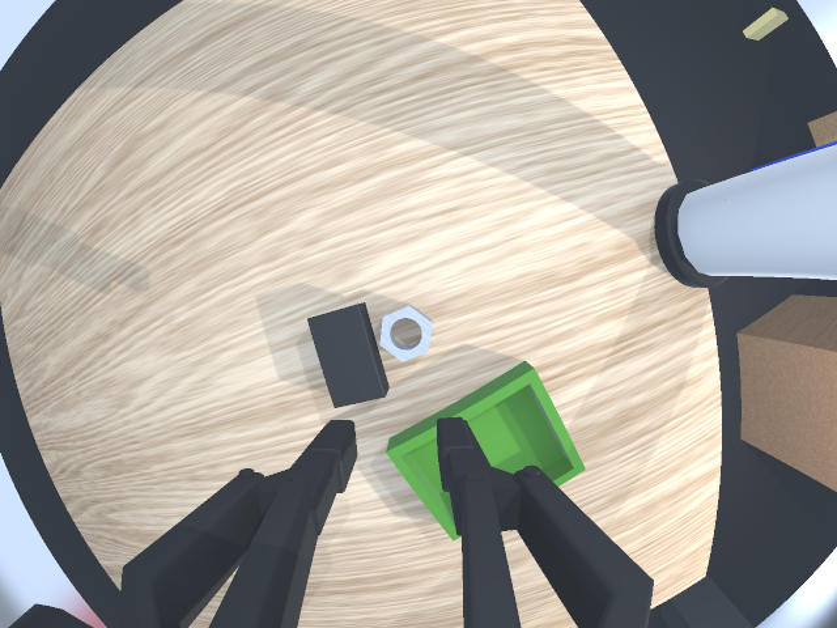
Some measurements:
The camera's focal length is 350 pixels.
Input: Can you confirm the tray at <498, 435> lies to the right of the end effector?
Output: yes
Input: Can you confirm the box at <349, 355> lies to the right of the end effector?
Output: no
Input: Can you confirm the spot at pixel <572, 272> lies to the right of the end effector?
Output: yes
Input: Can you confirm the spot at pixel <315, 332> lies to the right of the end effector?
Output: no
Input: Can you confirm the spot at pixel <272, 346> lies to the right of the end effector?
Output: no
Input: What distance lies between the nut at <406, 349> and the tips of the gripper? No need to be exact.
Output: 10cm
